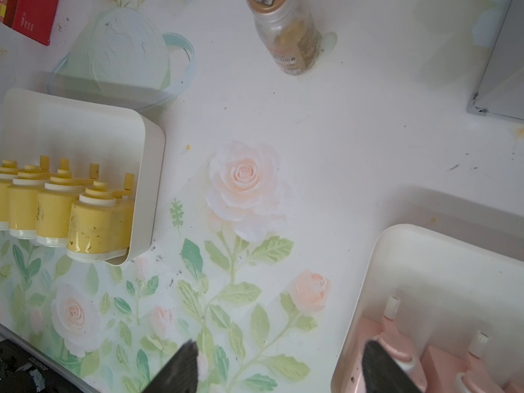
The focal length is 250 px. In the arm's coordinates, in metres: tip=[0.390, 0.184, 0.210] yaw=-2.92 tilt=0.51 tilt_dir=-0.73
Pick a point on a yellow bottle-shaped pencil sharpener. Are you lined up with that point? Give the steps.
Yellow bottle-shaped pencil sharpener: at (102, 210)
Going straight down, the gripper lands at: (335, 246)
Offset right in the picture ~ -0.251 m
Offset up in the picture ~ 0.035 m
Picture right, in the arm's axes = (cos(yaw), sin(yaw)) = (cos(-2.92), sin(-2.92)) = (-0.976, -0.220)
Picture up, in the arm's axes = (-sin(yaw), cos(yaw)) = (0.220, -0.976)
Move = offset right * picture right + offset up * picture up = -0.251 * (-0.976, -0.220) + 0.035 * (0.220, -0.976) = (0.253, 0.021) m
Target = tip + move = (0.390, 0.184) + (0.253, 0.021) = (0.643, 0.205) m
Distance to move = sqrt(0.253**2 + 0.021**2) = 0.254 m
Lined up (within 0.02 m)? 0.254 >= 0.02, so no
